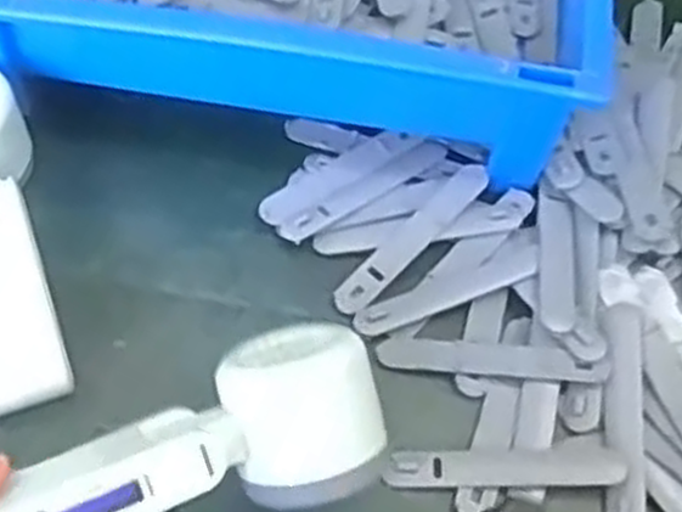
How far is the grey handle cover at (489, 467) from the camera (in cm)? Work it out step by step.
Opposite edges: (386, 464), (626, 462)
Actual span ~ 9.7 cm
Span in pixels = sqrt((626 - 386)**2 + (464 - 462)**2) = 240 px
Focal length ~ 970 px
Depth = focal length * actual span / span in pixels = 970 * 9.7 / 240 = 39.2 cm
